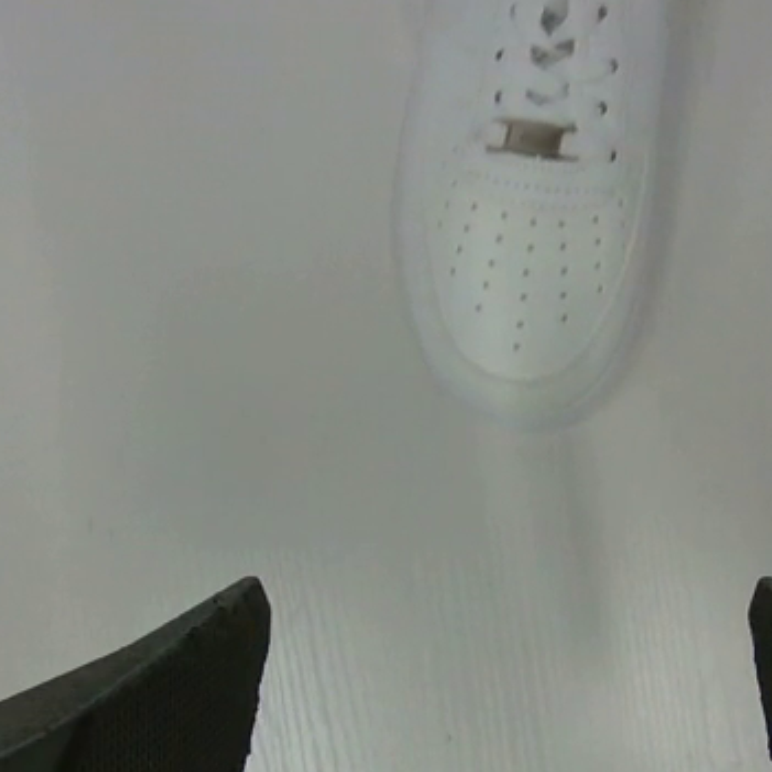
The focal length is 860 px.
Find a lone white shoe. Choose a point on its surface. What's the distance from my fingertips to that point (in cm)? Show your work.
Where the fingertips would meet: at (503, 601), depth ≈ 14.9 cm
Lone white shoe: at (537, 238), depth ≈ 27.8 cm
Ahead = object depth - fingertip depth = 27.8 - 14.9 = 12.9 cm
Right of the fingertips ≈ 0.9 cm
Down from the fingertips ≈ -9.9 cm
Total distance = √(ahead² + right² + down²) = √(12.9² + 0.9² + (-9.9)²) = 16.3 cm
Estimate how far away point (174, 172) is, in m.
0.346
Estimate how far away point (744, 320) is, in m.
0.336
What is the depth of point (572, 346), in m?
0.286
